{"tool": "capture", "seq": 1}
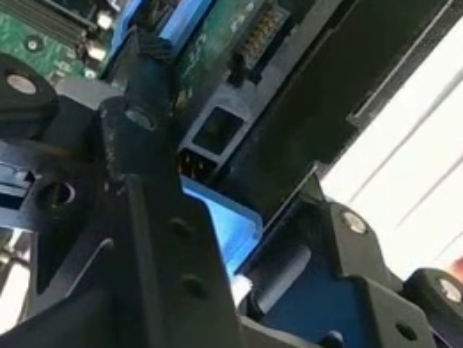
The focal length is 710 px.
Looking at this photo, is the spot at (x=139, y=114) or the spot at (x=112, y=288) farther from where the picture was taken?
spot at (x=139, y=114)
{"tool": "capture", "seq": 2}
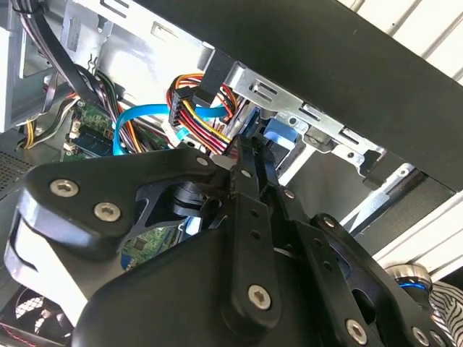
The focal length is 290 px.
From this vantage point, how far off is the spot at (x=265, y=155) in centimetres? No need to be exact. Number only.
16
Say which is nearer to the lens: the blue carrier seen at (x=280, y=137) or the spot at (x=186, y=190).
spot at (x=186, y=190)
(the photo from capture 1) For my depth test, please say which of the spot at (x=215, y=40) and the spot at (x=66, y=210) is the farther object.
spot at (x=215, y=40)
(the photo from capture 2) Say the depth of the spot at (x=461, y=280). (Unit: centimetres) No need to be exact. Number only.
63
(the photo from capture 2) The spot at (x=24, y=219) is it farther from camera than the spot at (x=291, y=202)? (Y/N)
N.
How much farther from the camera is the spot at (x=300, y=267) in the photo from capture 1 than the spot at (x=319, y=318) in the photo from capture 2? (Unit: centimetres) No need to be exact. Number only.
6
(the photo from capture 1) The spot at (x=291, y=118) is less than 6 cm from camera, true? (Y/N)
N.
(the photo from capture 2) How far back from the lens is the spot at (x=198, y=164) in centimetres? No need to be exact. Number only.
12
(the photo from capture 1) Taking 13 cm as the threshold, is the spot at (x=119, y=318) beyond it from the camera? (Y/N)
N.
